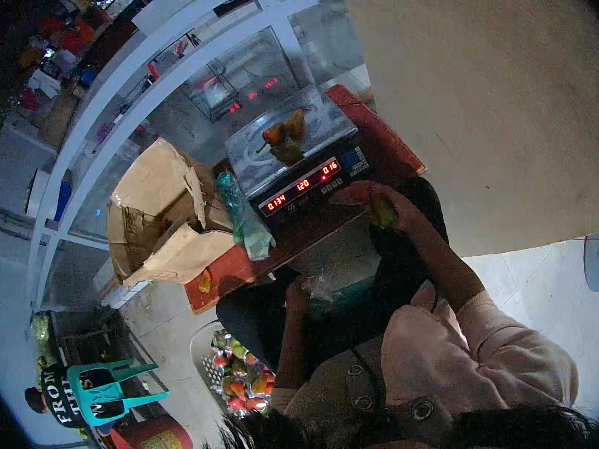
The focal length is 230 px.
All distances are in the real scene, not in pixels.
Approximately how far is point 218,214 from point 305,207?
23.6cm

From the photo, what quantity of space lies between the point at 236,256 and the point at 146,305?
1.27m

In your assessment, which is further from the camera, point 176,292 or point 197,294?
point 176,292

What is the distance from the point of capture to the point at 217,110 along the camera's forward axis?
3.20m

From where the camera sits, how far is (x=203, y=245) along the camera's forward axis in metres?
0.53

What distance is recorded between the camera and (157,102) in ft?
1.63

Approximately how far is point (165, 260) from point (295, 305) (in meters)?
0.34

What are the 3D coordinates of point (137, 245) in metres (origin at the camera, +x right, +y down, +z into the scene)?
(-0.562, 0.075, 0.651)

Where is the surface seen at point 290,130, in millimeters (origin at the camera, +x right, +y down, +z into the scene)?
(-24, -246, 568)

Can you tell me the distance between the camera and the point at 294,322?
477 millimetres

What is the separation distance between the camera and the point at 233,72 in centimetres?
294.8

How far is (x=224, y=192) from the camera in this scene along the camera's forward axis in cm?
63.2

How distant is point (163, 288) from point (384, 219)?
4.890 feet

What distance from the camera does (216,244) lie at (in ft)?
1.88

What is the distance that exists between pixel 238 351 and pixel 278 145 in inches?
27.44

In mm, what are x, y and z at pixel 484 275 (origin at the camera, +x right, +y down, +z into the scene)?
(841, 240, 783)

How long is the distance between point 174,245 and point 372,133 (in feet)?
2.04

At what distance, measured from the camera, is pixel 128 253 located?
0.60m

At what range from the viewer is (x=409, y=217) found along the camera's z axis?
430 millimetres
